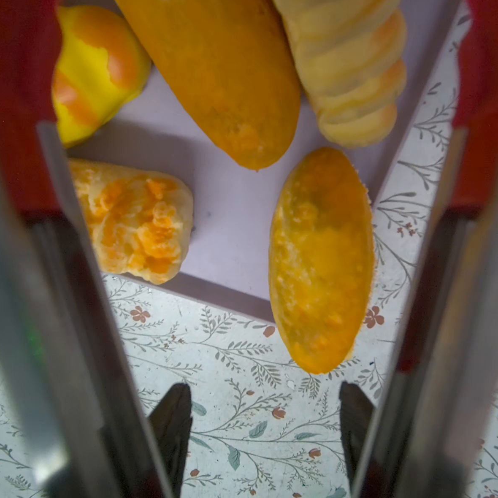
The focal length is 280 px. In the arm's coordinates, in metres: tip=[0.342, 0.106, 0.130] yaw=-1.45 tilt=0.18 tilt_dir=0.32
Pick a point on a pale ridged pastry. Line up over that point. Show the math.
Pale ridged pastry: pixel (134, 205)
Going straight down, the gripper lands at: (267, 288)
Offset right in the image ≈ -0.071 m
Offset up in the image ≈ 0.047 m
Image right, in the arm's axes = (cos(yaw), sin(yaw)) = (cos(-1.45), sin(-1.45)) = (0.121, -0.993)
Image up, in the arm's axes = (-sin(yaw), cos(yaw)) = (0.993, 0.121)
Move = offset right * image right + offset up * image up = -0.071 * (0.121, -0.993) + 0.047 * (0.993, 0.121) = (0.038, 0.076) m
Target = tip + move = (0.342, 0.106) + (0.038, 0.076) = (0.380, 0.182) m
Length of the move = sqrt(0.038^2 + 0.076^2) = 0.085 m
Lined up already (within 0.02 m)? 0.085 >= 0.02, so no
